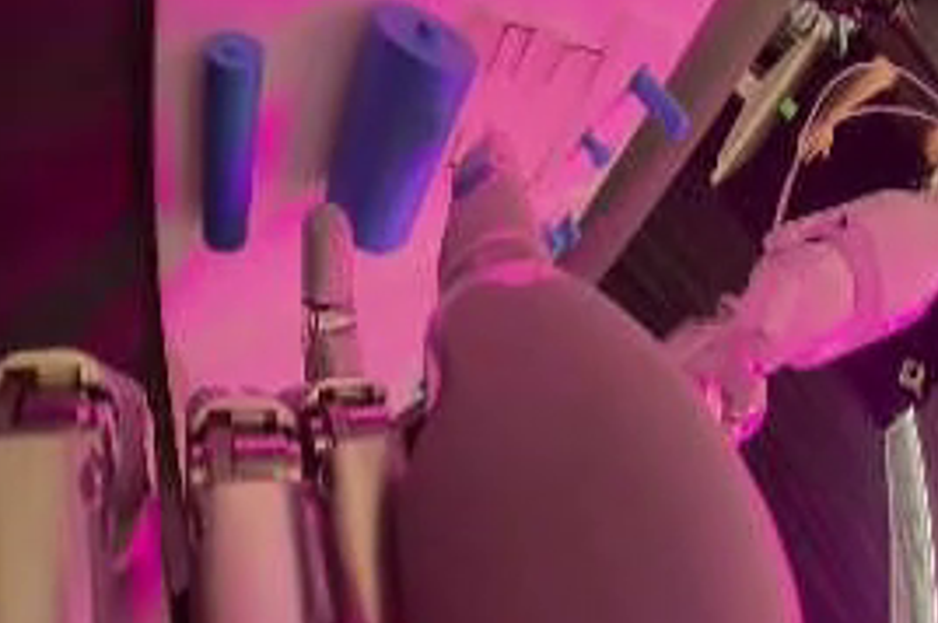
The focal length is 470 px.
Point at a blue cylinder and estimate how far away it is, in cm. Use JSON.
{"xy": [407, 89], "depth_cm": 11.8}
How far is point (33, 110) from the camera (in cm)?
7.7
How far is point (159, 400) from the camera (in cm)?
17.5
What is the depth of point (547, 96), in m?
0.193
